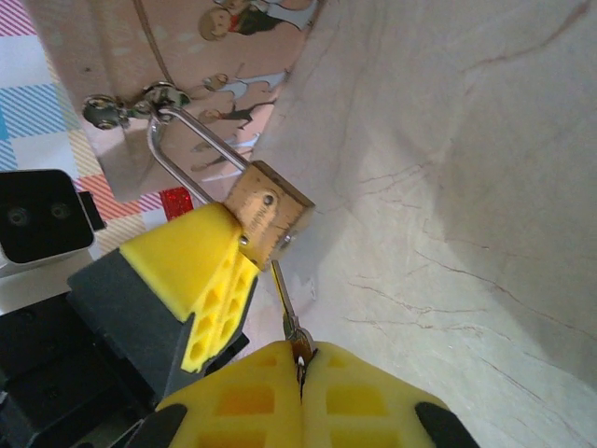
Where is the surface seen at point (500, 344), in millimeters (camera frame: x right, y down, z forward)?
(52, 30, 91)

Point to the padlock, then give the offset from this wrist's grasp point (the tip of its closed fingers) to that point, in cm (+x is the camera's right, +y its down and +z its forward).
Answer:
(270, 212), offset (-0.9, -3.9, 2.7)

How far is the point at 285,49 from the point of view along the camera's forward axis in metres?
0.141

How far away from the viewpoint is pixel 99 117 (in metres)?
0.130

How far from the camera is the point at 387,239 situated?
4.88 inches

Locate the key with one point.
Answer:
[284, 300]

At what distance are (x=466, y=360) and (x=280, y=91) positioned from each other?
133 mm

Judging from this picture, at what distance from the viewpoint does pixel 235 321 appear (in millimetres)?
157

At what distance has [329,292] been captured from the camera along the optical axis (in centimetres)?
17.8

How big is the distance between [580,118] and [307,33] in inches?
3.94

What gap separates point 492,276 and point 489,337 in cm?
1.7

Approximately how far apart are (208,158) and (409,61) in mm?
135

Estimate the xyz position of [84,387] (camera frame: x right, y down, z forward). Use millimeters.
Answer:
(-77, 60, 134)

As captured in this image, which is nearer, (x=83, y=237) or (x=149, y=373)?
(x=149, y=373)

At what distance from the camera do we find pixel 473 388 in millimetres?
104

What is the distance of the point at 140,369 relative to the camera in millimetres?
129

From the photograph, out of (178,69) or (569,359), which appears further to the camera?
(178,69)

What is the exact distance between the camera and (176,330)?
118mm

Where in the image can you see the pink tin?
(112, 48)

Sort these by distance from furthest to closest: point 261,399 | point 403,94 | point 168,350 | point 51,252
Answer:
1. point 51,252
2. point 168,350
3. point 403,94
4. point 261,399
